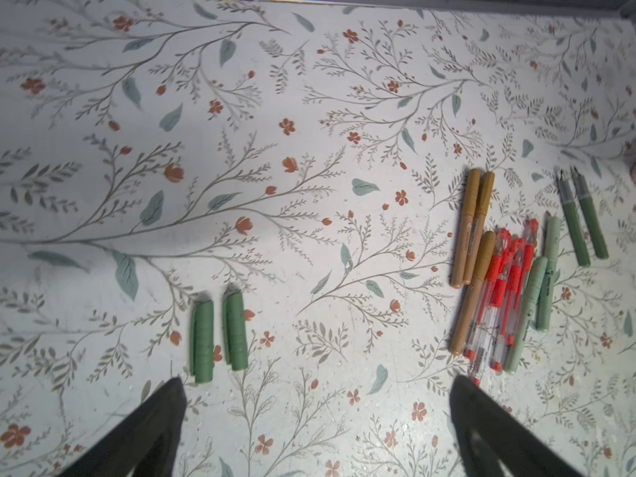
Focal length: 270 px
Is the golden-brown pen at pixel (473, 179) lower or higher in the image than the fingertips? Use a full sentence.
In the image, the golden-brown pen at pixel (473, 179) appears higher than the fingertips.
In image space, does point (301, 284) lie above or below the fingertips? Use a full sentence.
In the image, point (301, 284) is above the fingertips.
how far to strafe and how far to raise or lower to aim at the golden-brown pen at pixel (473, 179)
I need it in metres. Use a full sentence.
To center the golden-brown pen at pixel (473, 179) on the tool axis, the gripper moves 0.184 metres right and 0.004 metres up.
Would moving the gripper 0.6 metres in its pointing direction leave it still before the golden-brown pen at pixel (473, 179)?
No.
